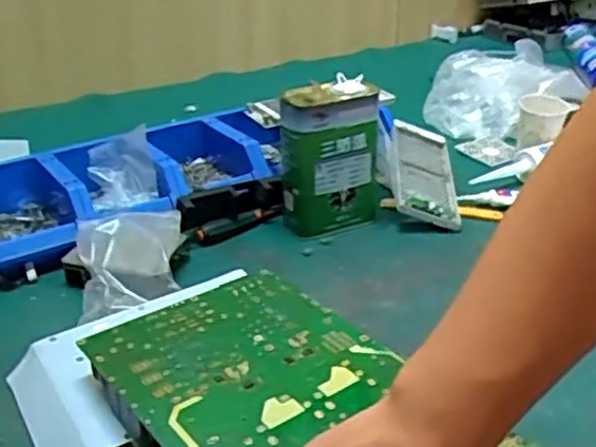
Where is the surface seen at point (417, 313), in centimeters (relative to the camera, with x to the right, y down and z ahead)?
(12.4, 9.4, 75.9)

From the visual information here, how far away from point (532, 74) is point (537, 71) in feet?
0.066

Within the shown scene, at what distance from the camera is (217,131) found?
3.421 ft

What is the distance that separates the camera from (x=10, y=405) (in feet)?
2.082

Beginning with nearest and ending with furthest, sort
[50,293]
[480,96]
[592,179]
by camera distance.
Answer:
[592,179] < [50,293] < [480,96]

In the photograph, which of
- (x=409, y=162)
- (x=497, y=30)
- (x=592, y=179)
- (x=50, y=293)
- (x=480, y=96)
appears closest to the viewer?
(x=592, y=179)

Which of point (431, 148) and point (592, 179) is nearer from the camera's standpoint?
point (592, 179)

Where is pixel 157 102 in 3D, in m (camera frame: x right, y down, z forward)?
(-0.267, -0.230, 1.378)

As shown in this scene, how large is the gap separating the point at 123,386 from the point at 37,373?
132 mm

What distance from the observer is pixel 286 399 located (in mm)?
538

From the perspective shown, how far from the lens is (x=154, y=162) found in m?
0.916

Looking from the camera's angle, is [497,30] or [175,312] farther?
[497,30]

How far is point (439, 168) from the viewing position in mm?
1038

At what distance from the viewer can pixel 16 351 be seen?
726mm

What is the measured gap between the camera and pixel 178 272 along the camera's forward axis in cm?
81.6

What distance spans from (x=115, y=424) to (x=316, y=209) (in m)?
0.408

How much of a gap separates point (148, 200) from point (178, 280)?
16.4 cm

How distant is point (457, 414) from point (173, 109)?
3.704 feet

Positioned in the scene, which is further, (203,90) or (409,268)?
(203,90)

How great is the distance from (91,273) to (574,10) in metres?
1.370

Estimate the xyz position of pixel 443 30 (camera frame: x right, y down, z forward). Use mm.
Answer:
(351, -467, 1757)

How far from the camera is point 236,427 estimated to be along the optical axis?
0.514 m

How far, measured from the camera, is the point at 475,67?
1315mm
